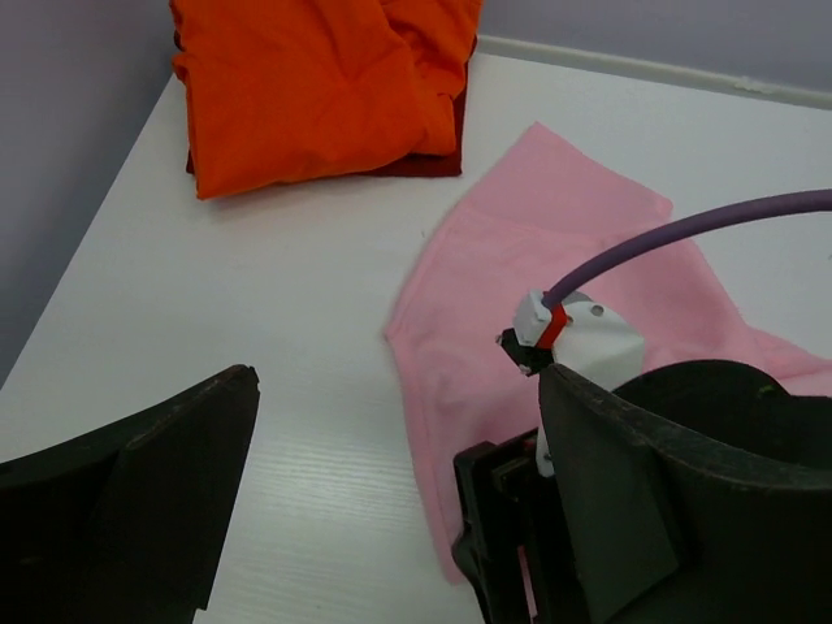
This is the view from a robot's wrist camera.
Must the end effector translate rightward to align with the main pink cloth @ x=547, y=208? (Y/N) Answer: Y
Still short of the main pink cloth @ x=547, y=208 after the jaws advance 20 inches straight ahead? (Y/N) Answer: N
